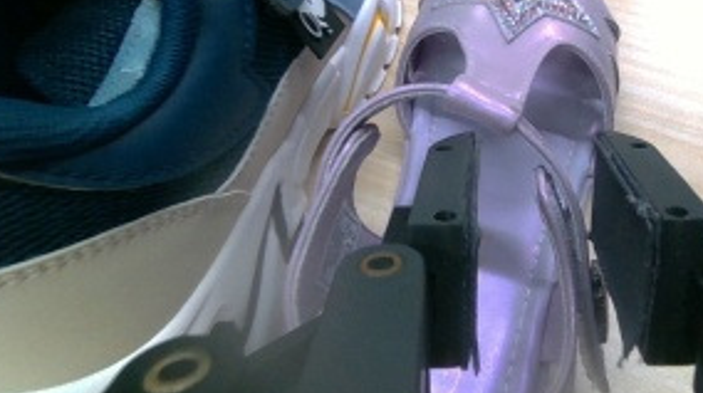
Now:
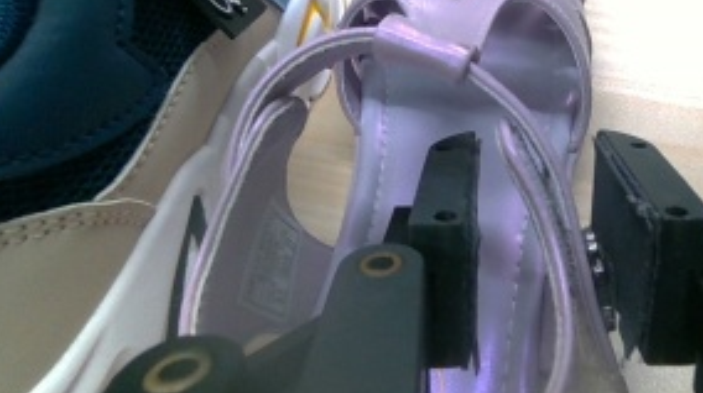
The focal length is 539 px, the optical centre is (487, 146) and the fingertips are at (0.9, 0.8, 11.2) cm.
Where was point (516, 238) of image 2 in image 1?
[533, 249]
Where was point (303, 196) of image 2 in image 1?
[360, 186]
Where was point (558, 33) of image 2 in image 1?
[589, 76]
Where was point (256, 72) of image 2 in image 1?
[328, 77]
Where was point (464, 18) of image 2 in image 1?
[513, 66]
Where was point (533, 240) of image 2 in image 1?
[548, 251]
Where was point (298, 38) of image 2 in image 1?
[363, 44]
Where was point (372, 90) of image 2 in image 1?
[423, 100]
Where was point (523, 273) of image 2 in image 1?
[536, 279]
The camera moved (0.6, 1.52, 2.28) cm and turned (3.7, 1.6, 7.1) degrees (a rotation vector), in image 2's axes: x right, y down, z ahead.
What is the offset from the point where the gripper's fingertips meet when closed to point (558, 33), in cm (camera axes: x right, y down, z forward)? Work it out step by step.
Match in image 1: (589, 76)
Lens distortion: small
With the camera's turn undone = (589, 76) rotated by (-3.7, -1.6, -7.1) degrees = (566, 100)
Disparity in y = 100 - 33 = 67 px
Pixels from centre = 100 - 146 = -46 px
Depth = (focal length * move down - pixels from centre * move ahead) / disparity = (539 * 1.52 - (-46) * 2.28) / 67 = (819.28 - (-104.88)) / 67 = 924.16 / 67 = 13.8 cm
Right of the camera = (x - centre x) * depth / focal length = (558 - 487) * 13.8 / 539 = 1.8 cm
Down from the camera = (y - centre y) * depth / focal length = (33 - 146) * 13.8 / 539 = -2.9 cm
Offset = (right, down, depth) - fingertips = (1.8, -2.9, 13.8) - (0.9, 0.8, 11.2) = (0.9, -3.7, 2.6) cm
Would the fingertips close on that exact spot? no
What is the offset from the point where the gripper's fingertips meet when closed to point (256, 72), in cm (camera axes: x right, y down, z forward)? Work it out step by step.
Match in image 1: (328, 77)
Lens distortion: small
With the camera's turn undone = (328, 77) rotated by (-3.7, -1.6, -7.1) degrees = (307, 133)
Disparity in y = 133 - 72 = 61 px
Pixels from centre = 133 - 146 = -13 px
Depth = (focal length * move down - pixels from centre * move ahead) / disparity = (539 * 1.52 - (-13) * 2.28) / 61 = (819.28 - (-29.64)) / 61 = 848.92 / 61 = 13.9 cm
Right of the camera = (x - centre x) * depth / focal length = (256 - 487) * 13.9 / 539 = -6.0 cm
Down from the camera = (y - centre y) * depth / focal length = (72 - 146) * 13.9 / 539 = -1.9 cm
Offset = (right, down, depth) - fingertips = (-6.0, -1.9, 13.9) - (0.9, 0.8, 11.2) = (-6.9, -2.7, 2.7) cm
Would the fingertips close on that exact spot? no
